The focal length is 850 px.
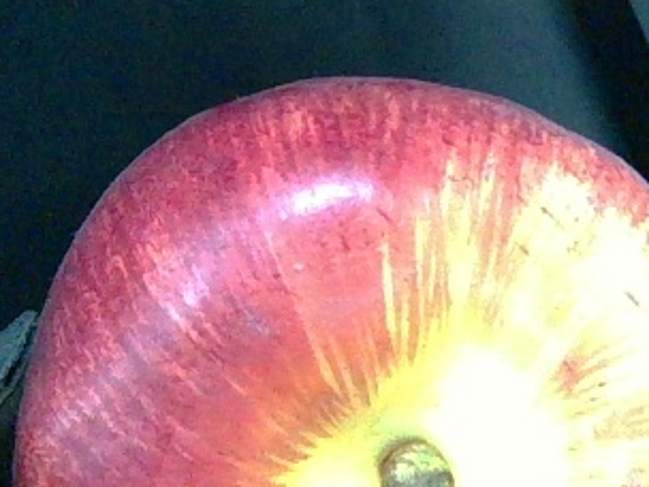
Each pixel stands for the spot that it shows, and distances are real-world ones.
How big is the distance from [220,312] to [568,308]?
1.13 inches

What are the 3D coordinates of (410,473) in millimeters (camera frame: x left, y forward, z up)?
(-7, 73, -19)

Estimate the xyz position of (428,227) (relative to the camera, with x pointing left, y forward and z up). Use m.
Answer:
(-0.008, 0.070, 0.001)

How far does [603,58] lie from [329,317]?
0.452 m

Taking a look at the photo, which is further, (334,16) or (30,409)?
(334,16)

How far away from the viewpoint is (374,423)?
2.86 inches

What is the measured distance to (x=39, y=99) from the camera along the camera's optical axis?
1.683ft

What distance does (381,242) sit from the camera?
70 millimetres

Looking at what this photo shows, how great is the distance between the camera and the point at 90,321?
74mm

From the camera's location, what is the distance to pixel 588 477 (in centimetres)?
7.3

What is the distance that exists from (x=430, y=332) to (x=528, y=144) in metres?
0.020

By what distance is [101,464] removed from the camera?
71 mm

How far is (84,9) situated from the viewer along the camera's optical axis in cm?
53.7

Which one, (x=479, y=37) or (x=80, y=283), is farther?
(x=479, y=37)

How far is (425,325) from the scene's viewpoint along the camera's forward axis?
0.232 ft

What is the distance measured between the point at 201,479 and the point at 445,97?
40 mm

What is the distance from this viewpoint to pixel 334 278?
0.069 meters

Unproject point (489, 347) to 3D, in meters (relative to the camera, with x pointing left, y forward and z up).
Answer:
(-0.014, 0.072, -0.008)

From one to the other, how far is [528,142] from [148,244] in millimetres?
35

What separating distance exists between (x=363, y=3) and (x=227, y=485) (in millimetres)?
489
